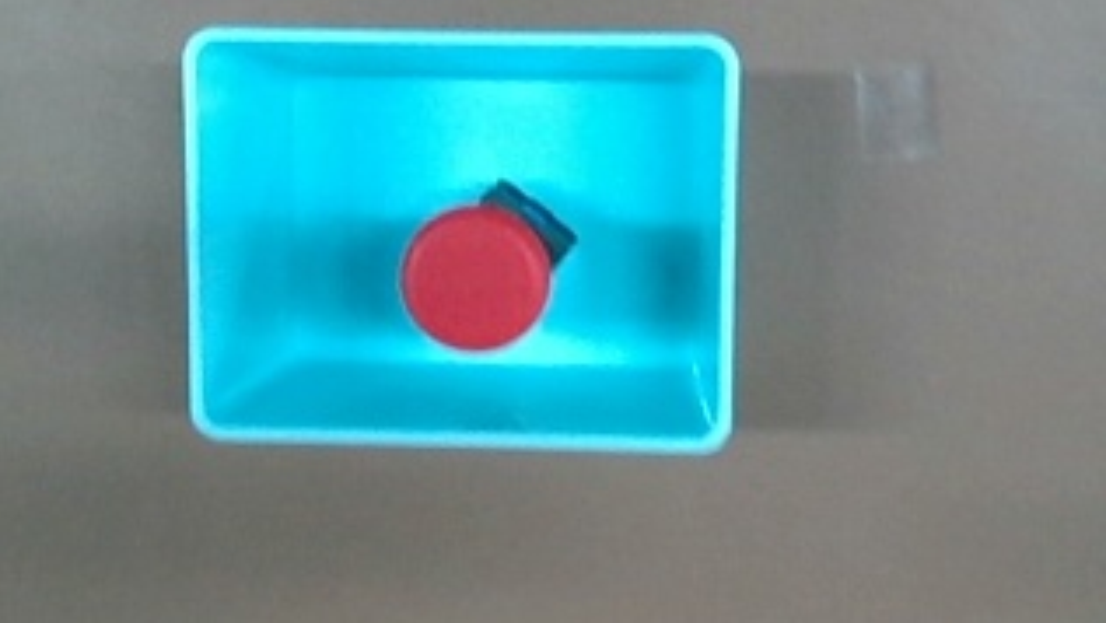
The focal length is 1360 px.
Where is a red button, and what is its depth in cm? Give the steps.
Position in the image: (474, 281)
Edge pixels: (404, 276), (551, 276)
Apparent size = 551 − 404 = 147 px
Real size ≈ 3.9 cm
Distance = focal length × real size ÷ apparent size = 1360 × 3.9 ÷ 147 = 36.1 cm
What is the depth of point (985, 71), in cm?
41.4
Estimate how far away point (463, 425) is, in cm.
37.8
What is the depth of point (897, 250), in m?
0.42
